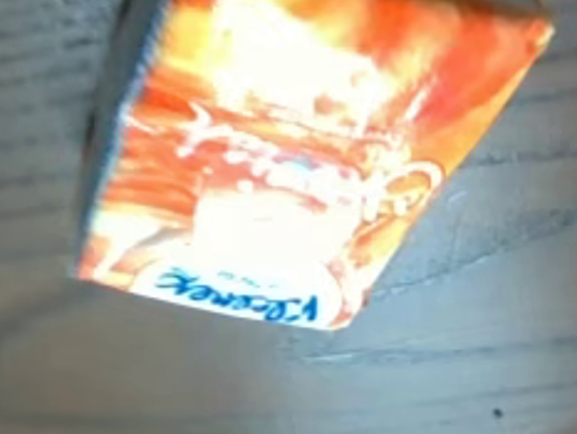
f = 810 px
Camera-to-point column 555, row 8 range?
0.137 metres
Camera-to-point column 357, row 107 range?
0.111 metres
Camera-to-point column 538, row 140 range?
0.157 metres
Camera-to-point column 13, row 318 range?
0.192 metres
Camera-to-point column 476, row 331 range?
0.200 metres
